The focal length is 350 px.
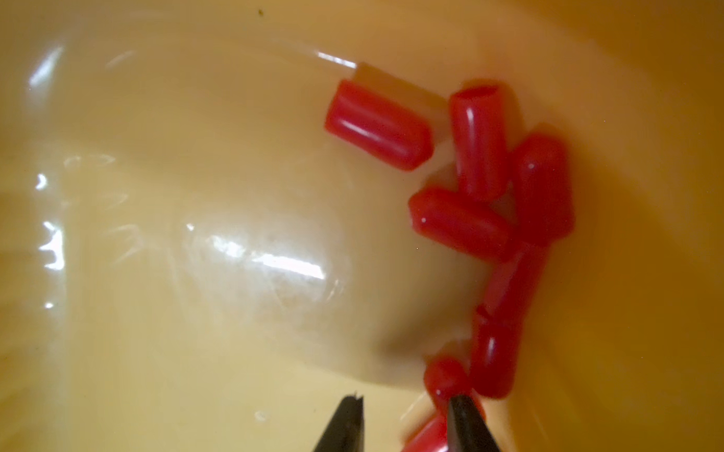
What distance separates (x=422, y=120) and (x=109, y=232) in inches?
3.51

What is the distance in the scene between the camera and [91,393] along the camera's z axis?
0.127m

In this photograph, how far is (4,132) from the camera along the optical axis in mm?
94

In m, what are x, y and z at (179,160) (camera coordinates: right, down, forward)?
(-0.045, -0.015, 0.093)

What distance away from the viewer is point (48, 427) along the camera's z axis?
0.431ft

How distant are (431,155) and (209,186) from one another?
57mm

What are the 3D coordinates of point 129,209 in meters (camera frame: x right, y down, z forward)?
(-0.061, -0.004, 0.100)

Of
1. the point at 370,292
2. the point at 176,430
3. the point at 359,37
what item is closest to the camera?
the point at 359,37

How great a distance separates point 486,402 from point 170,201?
0.346ft

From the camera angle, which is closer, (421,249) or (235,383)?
(421,249)

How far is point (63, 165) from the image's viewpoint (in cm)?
9.7

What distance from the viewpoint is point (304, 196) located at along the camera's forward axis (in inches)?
3.67

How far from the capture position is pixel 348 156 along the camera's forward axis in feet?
0.285

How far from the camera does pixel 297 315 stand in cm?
10.7

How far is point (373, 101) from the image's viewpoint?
0.256 ft

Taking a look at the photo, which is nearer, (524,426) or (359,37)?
(359,37)

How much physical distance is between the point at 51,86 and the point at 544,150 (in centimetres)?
11.7

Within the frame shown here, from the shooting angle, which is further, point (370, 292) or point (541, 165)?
point (370, 292)

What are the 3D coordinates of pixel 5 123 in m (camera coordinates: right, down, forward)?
(-0.085, -0.023, 0.093)

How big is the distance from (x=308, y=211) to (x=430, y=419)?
2.87 inches

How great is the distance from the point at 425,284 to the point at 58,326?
11.2 centimetres

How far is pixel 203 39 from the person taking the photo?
8.1cm

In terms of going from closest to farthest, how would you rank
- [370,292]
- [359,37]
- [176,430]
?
1. [359,37]
2. [370,292]
3. [176,430]
